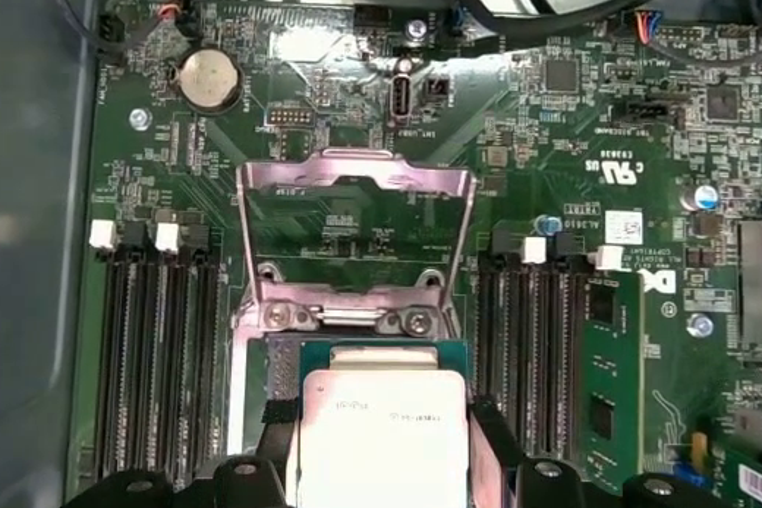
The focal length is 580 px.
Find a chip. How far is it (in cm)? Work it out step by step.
Pixel: (598, 409)
Endpoints: (601, 398), (601, 436)
Apparent size = 436 - 398 = 38 px
True size ≈ 1.1 cm
Distance from the camera = focal length · true size / apparent size = 580 · 1.1 / 38 = 16.8 cm
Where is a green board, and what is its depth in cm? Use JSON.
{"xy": [585, 131], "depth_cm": 20.3}
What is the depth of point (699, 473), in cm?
18.4
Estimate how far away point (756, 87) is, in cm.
20.6
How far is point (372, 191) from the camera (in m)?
0.200
